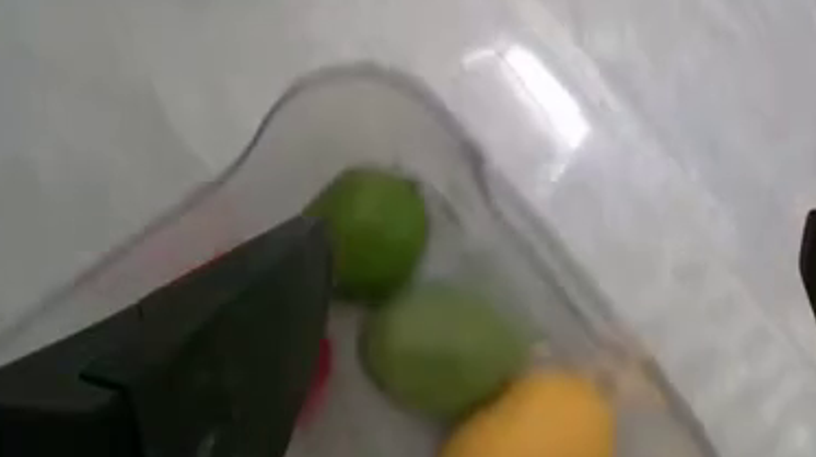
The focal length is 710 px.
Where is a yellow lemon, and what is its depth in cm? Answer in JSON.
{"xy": [528, 444], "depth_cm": 23.2}
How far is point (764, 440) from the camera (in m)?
0.286
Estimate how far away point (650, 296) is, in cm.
29.6
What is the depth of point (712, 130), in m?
0.310
